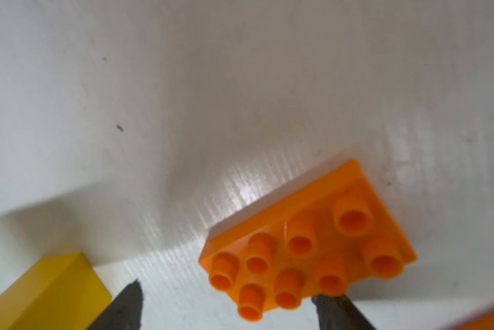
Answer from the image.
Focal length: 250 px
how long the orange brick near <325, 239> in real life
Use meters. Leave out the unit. 0.061
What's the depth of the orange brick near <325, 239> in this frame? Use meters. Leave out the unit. 0.076
